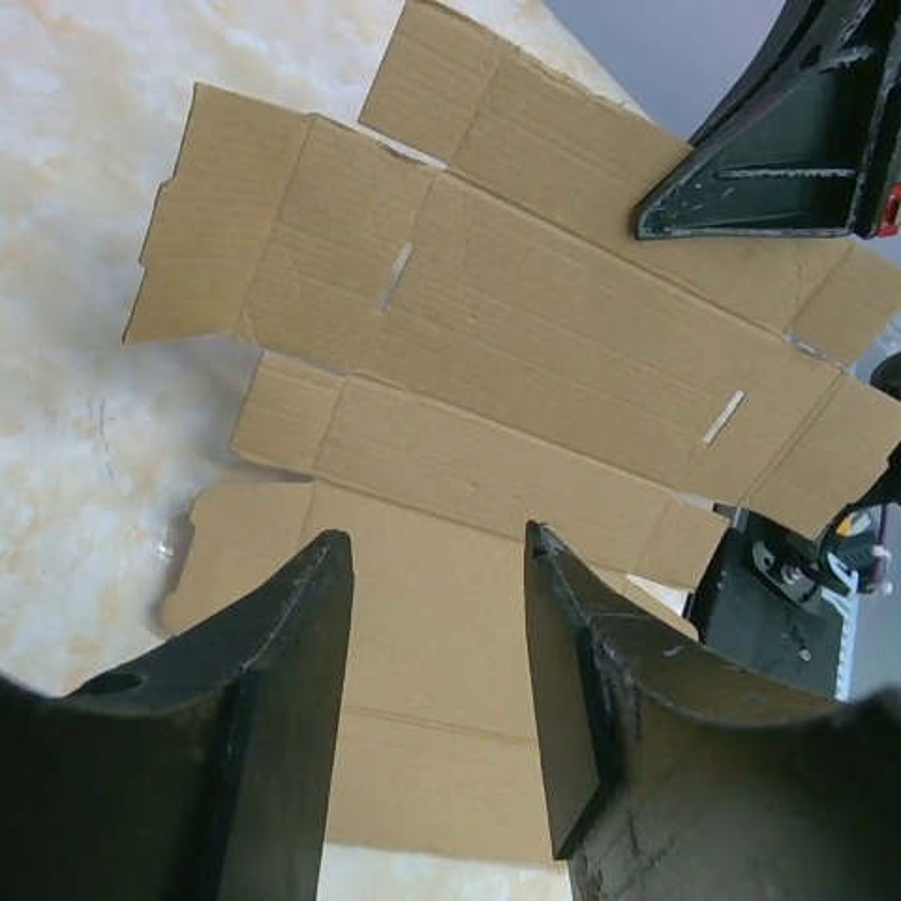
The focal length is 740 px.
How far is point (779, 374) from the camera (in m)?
0.334
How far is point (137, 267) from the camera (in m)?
0.334
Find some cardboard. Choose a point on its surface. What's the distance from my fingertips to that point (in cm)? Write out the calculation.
Where the fingertips would meet: at (434, 546), depth ~ 14.9 cm
Cardboard: at (440, 768), depth ~ 32.4 cm
Forward = object depth - fingertip depth = 32.4 - 14.9 = 17.5 cm
Right of the fingertips ~ 0.4 cm
Down from the fingertips ~ 12.2 cm
Total distance = sqrt(forward**2 + right**2 + down**2) = sqrt(17.5**2 + 0.4**2 + 12.2**2) = 21.3 cm
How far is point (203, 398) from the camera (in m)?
0.329
